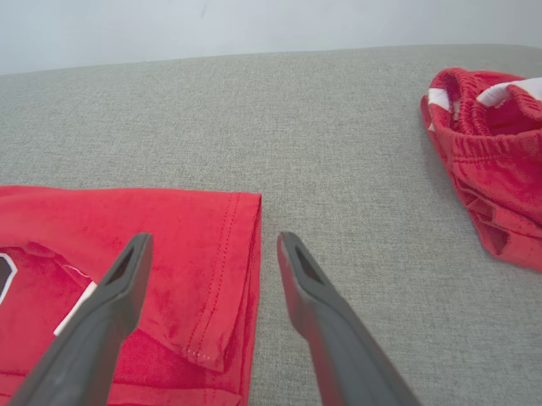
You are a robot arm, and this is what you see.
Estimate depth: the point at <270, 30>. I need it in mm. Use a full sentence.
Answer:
The point at <270, 30> appears at a camera distance of 460 mm.
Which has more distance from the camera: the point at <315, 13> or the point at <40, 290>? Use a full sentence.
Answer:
Depth comparison of the point at <40, 290> and the point at <315, 13>: the farther is the point at <315, 13>.
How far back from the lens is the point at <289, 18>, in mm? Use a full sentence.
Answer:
The camera is separated from the point at <289, 18> by 449 mm.
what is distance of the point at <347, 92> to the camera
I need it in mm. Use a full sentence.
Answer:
The distance from the camera to the point at <347, 92> is 275 mm.
